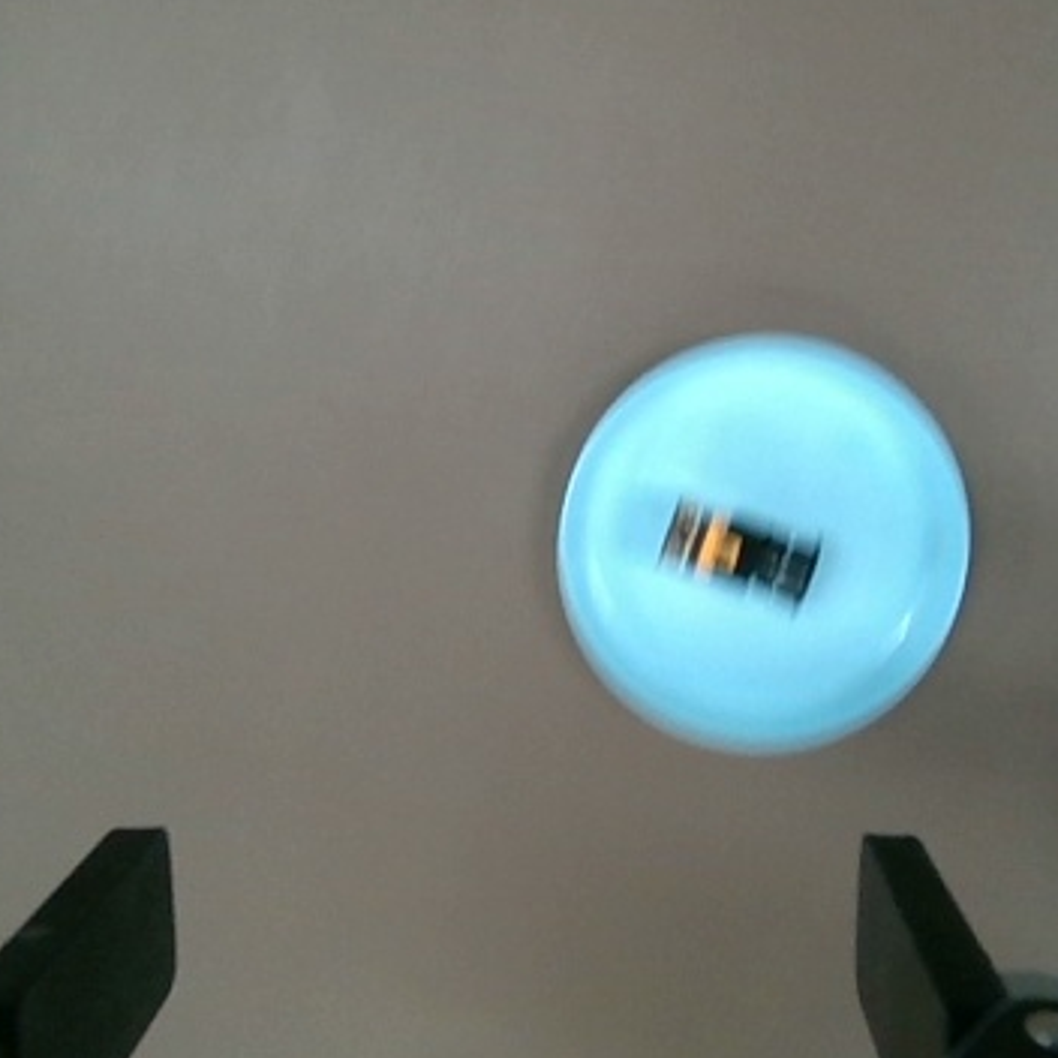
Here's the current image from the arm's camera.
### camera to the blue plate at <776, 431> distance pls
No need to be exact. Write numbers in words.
twenty-one inches

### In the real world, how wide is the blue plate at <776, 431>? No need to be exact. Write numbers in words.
seven inches

